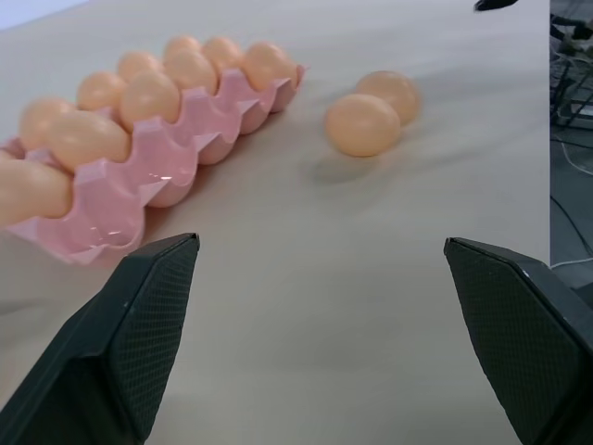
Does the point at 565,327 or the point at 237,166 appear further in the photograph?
the point at 237,166

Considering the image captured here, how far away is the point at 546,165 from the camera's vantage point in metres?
0.213

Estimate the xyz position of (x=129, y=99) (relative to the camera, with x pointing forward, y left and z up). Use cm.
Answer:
(22.0, 10.2, 7.6)

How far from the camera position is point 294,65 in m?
0.284

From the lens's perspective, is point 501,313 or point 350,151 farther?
point 350,151

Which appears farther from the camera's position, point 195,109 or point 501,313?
point 195,109

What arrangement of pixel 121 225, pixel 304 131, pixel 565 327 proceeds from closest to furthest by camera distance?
pixel 565 327
pixel 121 225
pixel 304 131

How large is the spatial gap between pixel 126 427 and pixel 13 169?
0.563 ft

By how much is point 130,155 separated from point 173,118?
0.038 metres

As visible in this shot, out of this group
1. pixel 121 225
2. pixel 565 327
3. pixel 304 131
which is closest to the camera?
pixel 565 327

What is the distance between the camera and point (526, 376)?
2.66 inches

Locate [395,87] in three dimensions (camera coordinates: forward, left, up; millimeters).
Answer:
(237, -64, 89)

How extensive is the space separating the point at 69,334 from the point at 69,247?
133 mm

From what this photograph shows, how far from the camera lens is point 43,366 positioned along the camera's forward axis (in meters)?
0.056

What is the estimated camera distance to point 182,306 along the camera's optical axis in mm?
90

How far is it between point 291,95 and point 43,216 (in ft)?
0.602

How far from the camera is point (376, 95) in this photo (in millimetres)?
237

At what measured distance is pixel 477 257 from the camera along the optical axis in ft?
0.283

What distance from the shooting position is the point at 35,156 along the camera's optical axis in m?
0.198

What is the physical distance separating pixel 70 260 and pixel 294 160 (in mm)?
139

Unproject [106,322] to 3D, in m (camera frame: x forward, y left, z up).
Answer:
(0.060, 0.032, -0.016)

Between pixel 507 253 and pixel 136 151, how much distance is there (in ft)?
0.624

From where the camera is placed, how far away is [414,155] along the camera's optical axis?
23.3 cm
